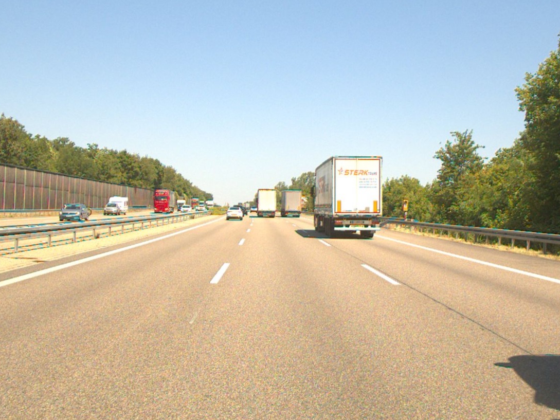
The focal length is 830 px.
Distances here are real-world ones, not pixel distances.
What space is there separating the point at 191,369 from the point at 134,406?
146 cm

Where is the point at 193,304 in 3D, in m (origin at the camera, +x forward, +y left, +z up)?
(13.00, 1.35, -1.40)

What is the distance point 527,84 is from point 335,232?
1195cm

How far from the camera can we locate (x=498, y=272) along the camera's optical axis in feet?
66.2

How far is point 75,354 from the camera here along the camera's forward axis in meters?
8.62

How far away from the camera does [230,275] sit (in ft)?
61.0

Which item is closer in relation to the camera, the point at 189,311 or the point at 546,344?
the point at 546,344

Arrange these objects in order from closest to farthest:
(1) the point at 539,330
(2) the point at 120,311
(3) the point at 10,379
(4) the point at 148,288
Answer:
(3) the point at 10,379, (1) the point at 539,330, (2) the point at 120,311, (4) the point at 148,288

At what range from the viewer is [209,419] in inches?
239

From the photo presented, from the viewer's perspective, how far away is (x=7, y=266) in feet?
66.9

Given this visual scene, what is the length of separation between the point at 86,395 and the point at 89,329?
357cm

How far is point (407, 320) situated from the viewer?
11.3m

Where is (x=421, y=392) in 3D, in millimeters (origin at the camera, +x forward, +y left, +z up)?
(6873, -1177, -1441)

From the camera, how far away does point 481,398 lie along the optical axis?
21.9ft

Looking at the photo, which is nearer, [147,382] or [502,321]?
[147,382]

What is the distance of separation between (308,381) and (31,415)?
7.88ft

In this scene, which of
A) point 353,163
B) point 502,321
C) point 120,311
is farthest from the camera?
point 353,163

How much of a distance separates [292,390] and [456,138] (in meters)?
57.2

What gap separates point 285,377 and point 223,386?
24.1 inches

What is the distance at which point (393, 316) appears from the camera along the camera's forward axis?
38.4 ft

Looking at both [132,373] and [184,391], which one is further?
[132,373]

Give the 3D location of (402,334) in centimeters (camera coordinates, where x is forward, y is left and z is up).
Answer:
(1004, -148, -144)

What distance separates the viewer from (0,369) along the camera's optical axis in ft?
25.5
